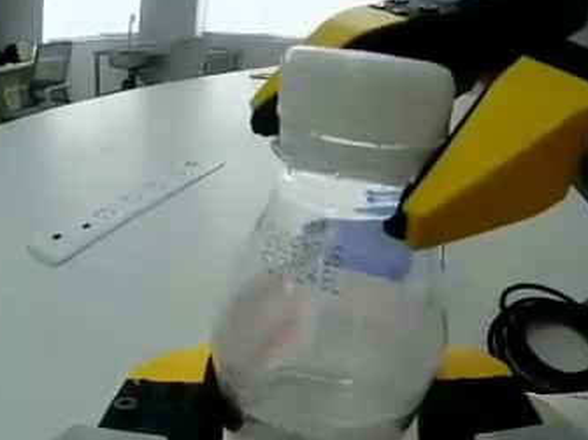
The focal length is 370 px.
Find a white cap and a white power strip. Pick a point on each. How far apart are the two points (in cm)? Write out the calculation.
White cap: at (364, 114), depth ≈ 5.6 cm
White power strip: at (58, 242), depth ≈ 27.2 cm
Gap across the image ≈ 25.3 cm
Depth gap = 27.2 − 5.6 = 21.6 cm
Straight-line distance = √(gap across the image² + depth gap²) = √(25.3² + 21.6²) = 33.3 cm
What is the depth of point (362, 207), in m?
0.063
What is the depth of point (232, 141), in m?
0.600
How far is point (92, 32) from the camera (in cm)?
296.7
